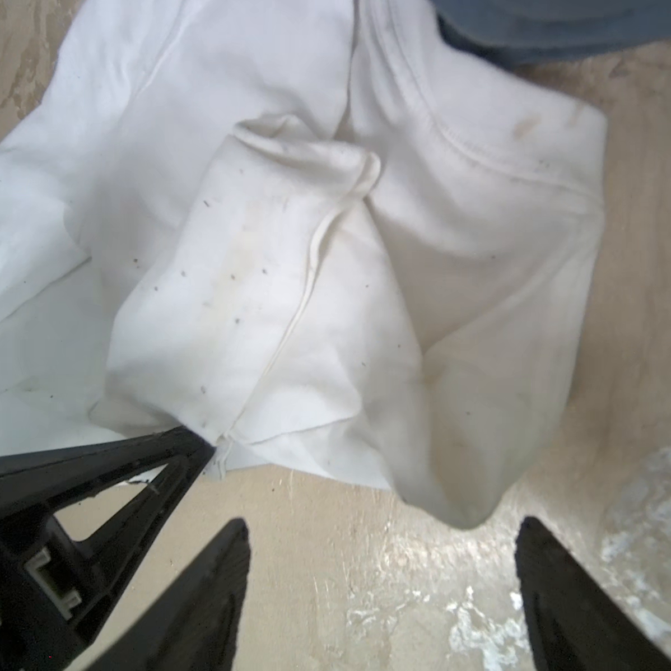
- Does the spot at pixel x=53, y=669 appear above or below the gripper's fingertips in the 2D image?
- The spot at pixel x=53, y=669 appears below the gripper's fingertips in the 2D image.
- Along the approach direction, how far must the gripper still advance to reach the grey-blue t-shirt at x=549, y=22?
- Approx. 76 mm.
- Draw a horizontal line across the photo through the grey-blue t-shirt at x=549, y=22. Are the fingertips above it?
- No.
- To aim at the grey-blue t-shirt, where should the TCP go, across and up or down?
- That's 51 mm to the right and 114 mm up.
